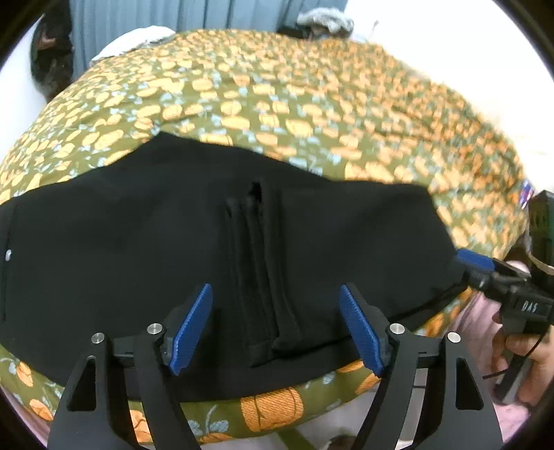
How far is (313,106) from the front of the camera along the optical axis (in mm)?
388

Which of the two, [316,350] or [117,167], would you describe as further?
[117,167]

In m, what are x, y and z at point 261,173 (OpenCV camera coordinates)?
(-0.013, -0.056, 0.210)

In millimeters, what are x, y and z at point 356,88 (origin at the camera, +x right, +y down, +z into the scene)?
(275, -475, 573)

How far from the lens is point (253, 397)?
0.12 meters

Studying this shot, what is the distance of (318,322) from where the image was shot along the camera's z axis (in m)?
0.15

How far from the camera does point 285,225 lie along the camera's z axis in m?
0.19

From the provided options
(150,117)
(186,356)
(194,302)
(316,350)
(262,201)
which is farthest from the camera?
(150,117)

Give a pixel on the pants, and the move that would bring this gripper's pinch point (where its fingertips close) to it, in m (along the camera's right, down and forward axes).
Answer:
[138,249], offset (-0.107, -0.018, 0.012)

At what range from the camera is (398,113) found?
1.697 ft

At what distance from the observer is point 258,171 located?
0.690ft

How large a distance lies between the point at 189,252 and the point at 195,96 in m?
0.33

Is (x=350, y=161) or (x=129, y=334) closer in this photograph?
(x=129, y=334)

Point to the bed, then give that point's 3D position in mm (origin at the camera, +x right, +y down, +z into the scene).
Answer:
(294, 110), at (38, -223, 361)

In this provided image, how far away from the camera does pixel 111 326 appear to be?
4.26 inches

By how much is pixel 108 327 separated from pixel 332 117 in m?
0.47

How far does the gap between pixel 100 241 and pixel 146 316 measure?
0.256 ft

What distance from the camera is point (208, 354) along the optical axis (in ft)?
0.40

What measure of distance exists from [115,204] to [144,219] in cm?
3.9
